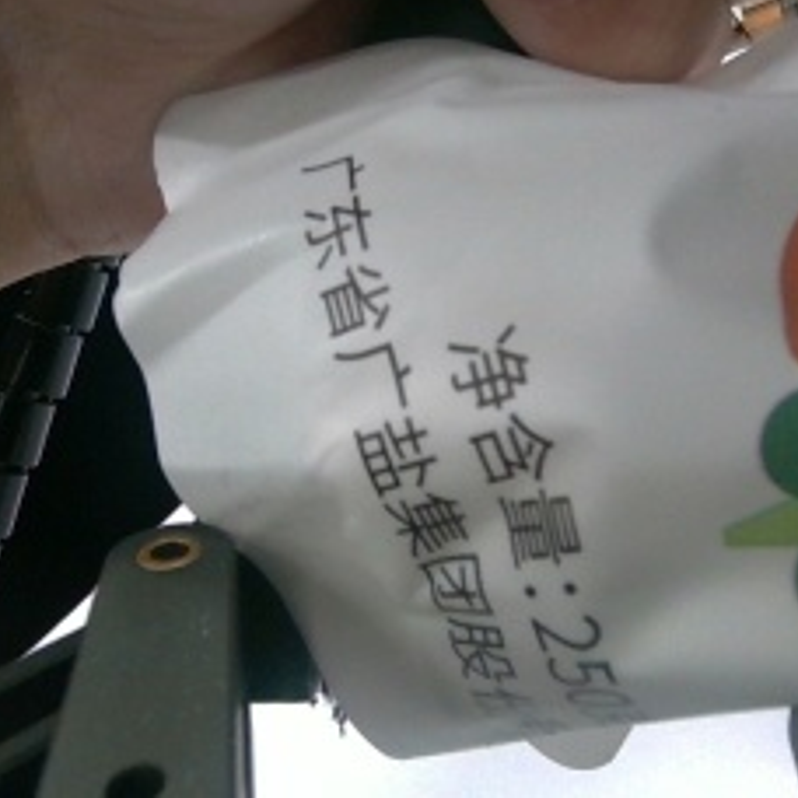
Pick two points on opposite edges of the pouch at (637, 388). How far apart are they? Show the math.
Real size ≈ 5.6 cm
Endpoints: (637, 89), (637, 719)
Size in the image = 719 - 89 = 630 px
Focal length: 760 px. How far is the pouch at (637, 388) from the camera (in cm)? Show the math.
Depth = focal length · real size / size in the image = 760 · 5.6 / 630 = 6.8 cm
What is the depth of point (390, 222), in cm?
7.3
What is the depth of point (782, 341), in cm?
6.1
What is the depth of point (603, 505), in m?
0.06
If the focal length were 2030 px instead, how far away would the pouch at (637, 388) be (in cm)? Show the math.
Depth = focal length · real size / size in the image = 2030 · 5.6 / 630 = 18.0 cm
